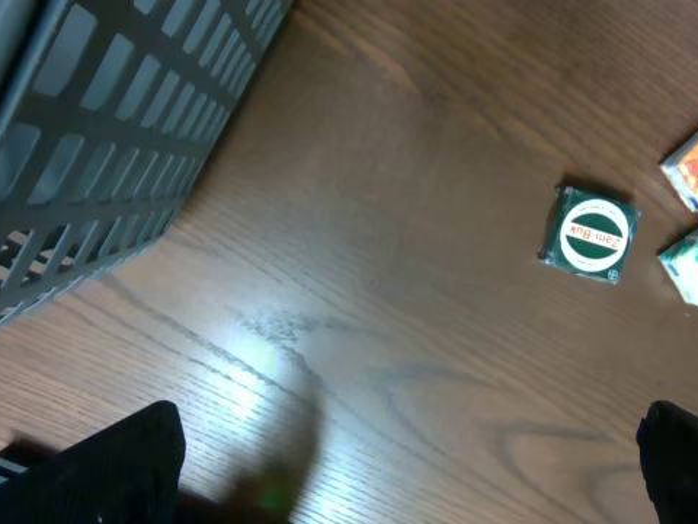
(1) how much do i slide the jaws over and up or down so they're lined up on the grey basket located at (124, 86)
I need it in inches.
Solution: It needs 4.0 inches to the left and 2.2 inches up.
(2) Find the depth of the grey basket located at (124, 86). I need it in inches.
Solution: Its depth is about 6.7 inches.
